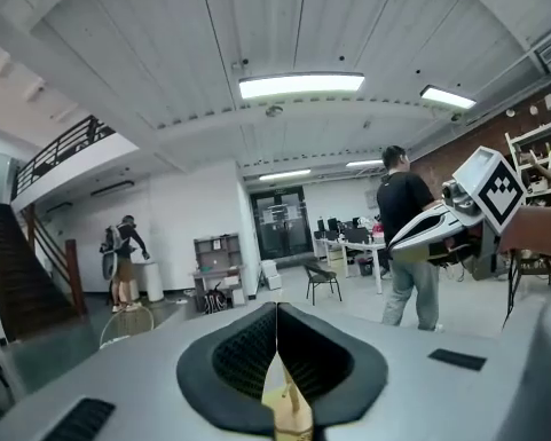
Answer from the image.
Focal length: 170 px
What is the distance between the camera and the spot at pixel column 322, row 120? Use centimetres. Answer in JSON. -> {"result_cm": 258.5}
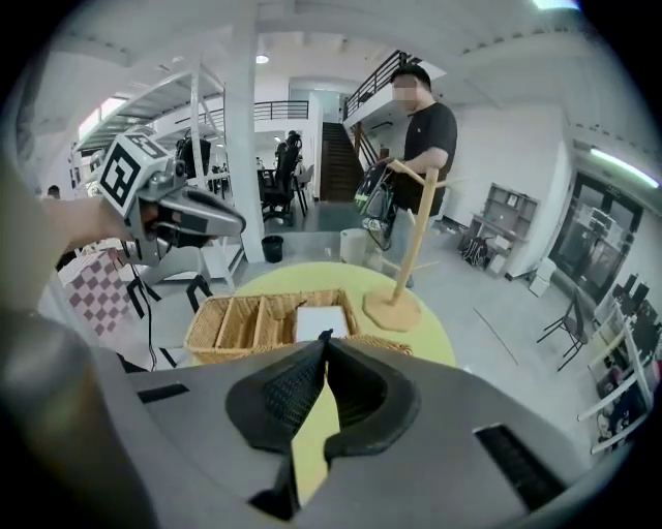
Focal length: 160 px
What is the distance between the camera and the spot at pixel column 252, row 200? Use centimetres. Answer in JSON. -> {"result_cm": 142.5}
